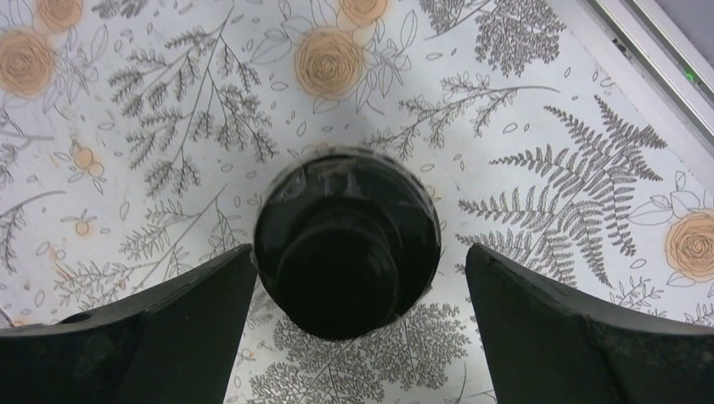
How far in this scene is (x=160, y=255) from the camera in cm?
22.2

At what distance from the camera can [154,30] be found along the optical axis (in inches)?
8.38

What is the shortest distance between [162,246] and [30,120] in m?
0.108

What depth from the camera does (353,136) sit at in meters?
0.211

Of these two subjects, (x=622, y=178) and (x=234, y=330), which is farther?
(x=622, y=178)

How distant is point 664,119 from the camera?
0.209 m

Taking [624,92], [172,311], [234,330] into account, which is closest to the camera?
[172,311]

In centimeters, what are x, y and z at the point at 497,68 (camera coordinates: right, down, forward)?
(7.9, -7.5, 20.5)

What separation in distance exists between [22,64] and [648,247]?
15.00 inches

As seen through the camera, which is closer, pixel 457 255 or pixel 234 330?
pixel 234 330

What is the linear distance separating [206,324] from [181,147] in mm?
145

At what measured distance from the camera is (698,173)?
205 mm

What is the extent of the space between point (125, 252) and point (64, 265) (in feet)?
0.131

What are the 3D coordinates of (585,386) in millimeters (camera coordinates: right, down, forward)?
(44, 36, 69)

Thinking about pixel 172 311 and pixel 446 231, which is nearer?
pixel 172 311

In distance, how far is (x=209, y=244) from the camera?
0.220 m

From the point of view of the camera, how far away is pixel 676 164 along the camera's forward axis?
0.668ft

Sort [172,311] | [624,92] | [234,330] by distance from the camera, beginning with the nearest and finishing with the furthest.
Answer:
[172,311], [234,330], [624,92]

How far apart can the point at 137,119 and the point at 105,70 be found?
1.32 inches

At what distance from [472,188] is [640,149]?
9.7cm

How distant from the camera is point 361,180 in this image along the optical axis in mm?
97

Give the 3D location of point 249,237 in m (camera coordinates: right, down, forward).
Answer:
(-0.064, 0.021, 0.219)

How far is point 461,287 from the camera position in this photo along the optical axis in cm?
21.5
